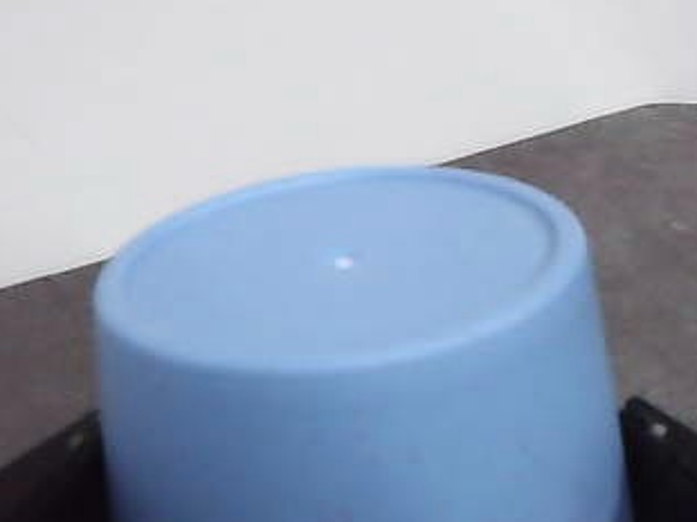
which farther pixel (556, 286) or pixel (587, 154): pixel (587, 154)
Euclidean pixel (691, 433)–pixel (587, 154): 721 millimeters
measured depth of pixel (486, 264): 107 millimeters
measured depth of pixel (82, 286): 649 millimeters
